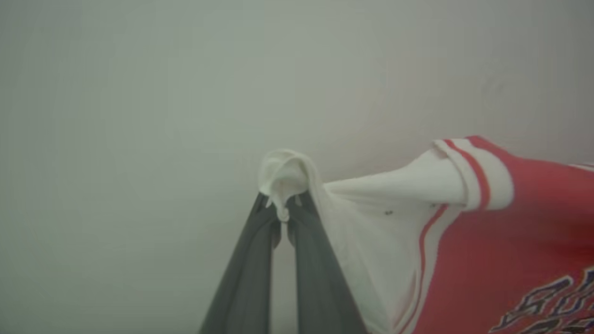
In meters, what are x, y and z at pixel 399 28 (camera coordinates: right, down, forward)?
(0.084, -0.114, 0.188)

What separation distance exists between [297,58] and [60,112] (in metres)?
0.244

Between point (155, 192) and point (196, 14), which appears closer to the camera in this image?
point (196, 14)

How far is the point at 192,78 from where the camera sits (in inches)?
8.13

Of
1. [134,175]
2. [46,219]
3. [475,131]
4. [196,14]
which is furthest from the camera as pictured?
[46,219]

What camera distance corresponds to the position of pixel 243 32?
192mm

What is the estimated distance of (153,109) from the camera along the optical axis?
0.218 meters

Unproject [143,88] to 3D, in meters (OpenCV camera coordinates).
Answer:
(-0.143, -0.073, 0.210)

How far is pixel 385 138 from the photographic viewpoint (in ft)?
0.734

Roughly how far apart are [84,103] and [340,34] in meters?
0.250

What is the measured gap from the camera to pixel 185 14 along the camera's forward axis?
0.615 feet

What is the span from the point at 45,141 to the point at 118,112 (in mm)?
101

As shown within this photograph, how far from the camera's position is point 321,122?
0.220 m

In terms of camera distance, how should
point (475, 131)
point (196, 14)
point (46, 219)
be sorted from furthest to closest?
1. point (46, 219)
2. point (475, 131)
3. point (196, 14)

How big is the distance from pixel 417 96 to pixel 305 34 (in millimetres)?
113

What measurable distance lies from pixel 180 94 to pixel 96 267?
0.282 metres

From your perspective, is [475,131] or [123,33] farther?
[475,131]

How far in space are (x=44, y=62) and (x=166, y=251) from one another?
235 millimetres

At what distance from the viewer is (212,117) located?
0.220 m

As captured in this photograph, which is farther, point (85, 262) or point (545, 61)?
point (85, 262)

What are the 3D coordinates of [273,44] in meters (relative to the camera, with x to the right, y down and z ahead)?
(-0.020, -0.104, 0.195)

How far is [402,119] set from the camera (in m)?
0.216

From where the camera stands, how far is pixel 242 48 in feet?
0.645
